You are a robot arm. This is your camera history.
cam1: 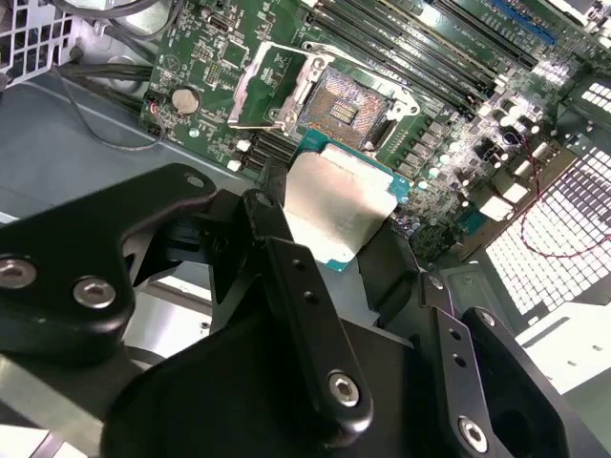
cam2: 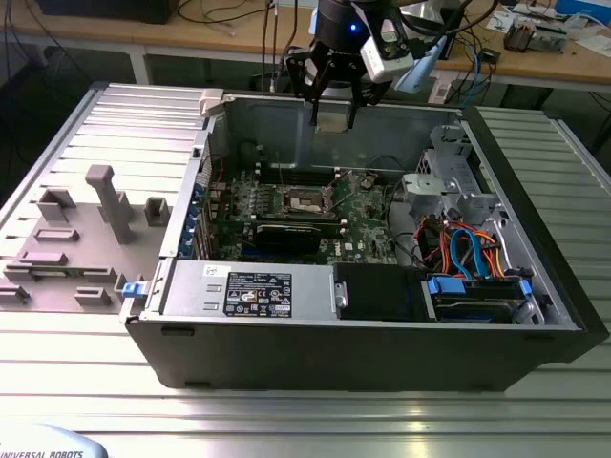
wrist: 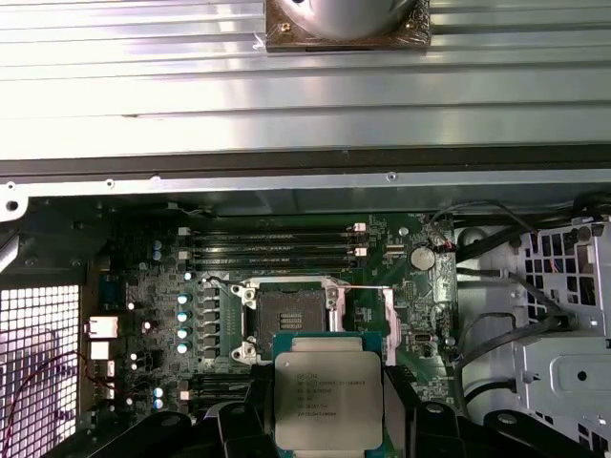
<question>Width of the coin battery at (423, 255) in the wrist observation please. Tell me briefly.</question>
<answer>roughly 2.3 cm</answer>
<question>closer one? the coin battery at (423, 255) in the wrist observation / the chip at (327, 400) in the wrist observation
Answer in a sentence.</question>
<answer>The chip is the nearer one.</answer>
